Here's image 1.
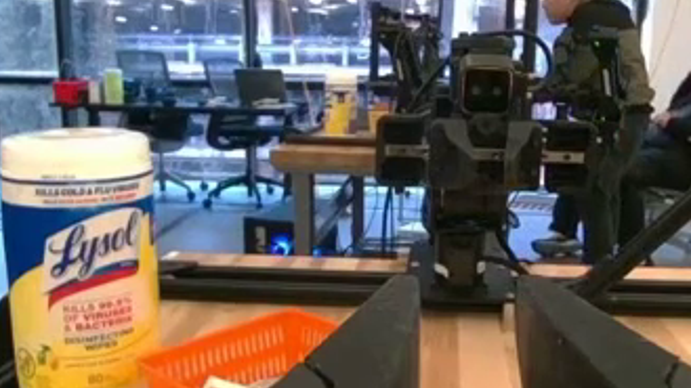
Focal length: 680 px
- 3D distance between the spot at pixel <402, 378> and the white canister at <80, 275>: 49.4 cm
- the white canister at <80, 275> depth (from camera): 52.4 cm
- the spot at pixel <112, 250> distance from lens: 53.1 cm
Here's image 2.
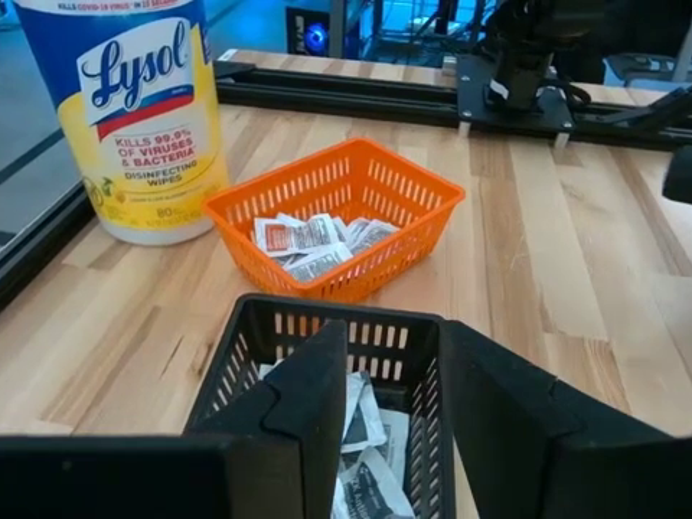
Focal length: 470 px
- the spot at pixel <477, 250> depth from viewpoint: 38.2 cm
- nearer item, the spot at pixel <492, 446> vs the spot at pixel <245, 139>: the spot at pixel <492, 446>
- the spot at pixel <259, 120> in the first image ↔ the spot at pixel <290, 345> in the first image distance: 378.7 cm
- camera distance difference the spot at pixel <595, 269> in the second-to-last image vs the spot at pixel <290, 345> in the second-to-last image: 13.3 cm
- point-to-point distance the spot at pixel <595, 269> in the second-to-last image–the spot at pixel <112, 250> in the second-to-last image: 50.4 cm
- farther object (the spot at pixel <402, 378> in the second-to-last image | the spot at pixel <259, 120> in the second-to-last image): the spot at pixel <259, 120> in the second-to-last image
